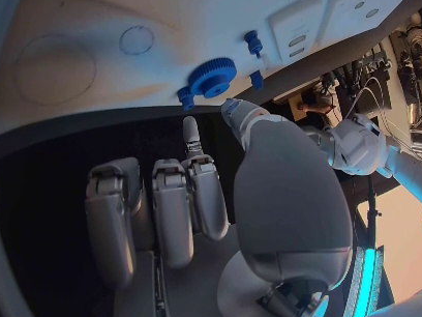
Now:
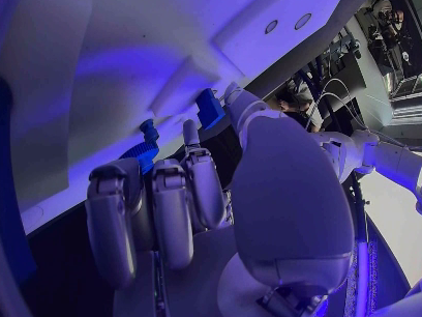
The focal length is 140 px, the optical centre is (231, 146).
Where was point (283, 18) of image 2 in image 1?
[365, 4]
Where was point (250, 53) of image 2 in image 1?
[338, 19]
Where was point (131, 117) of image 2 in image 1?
[257, 13]
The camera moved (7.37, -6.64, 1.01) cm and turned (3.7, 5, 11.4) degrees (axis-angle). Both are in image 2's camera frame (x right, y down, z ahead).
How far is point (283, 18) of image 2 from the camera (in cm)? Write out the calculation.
Same point in image 1: (365, 4)
Lens distortion: too large to triangulate
Estimated depth ≈ 8.9 cm
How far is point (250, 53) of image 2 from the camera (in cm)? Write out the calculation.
Same point in image 1: (338, 19)
Lens distortion: too large to triangulate
Estimated depth ≈ 11.8 cm
